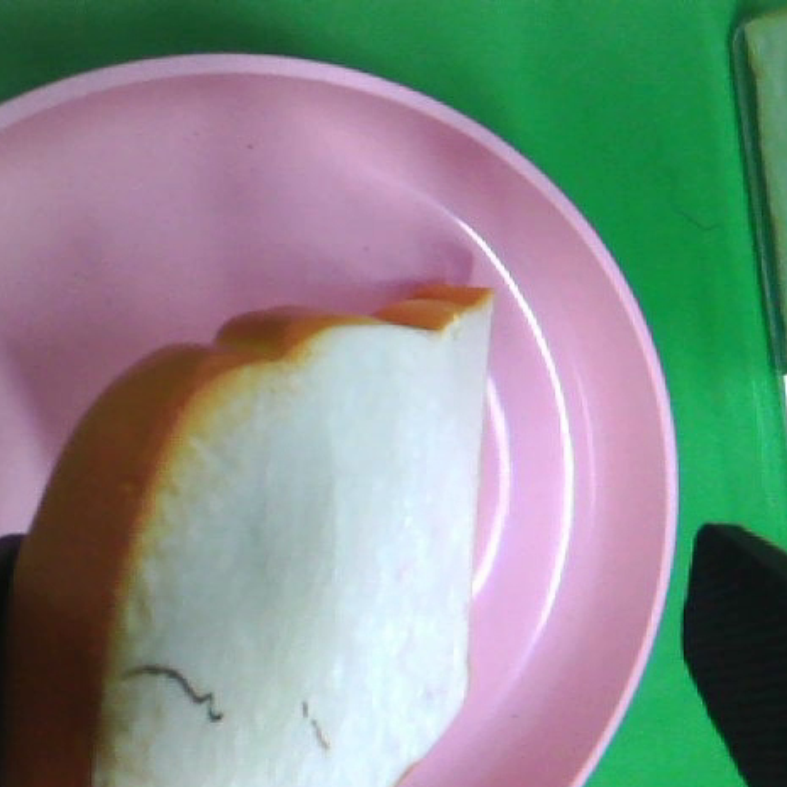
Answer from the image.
Input: In the photo, does the crust at 77,554 sit to the right or to the left of the fingertips?
Output: Left
Input: Picture-wise, does getting the plate at 132,203 to the crust at 77,554 require moving it down or up?
Output: Down
Input: Going sideways, which direction moves the gripper toward the plate at 132,203: right or left?
Output: Left
Input: To get to the plate at 132,203, which way along the depth axis does the crust at 77,554 move, closer to the camera or farther from it?
Output: Farther
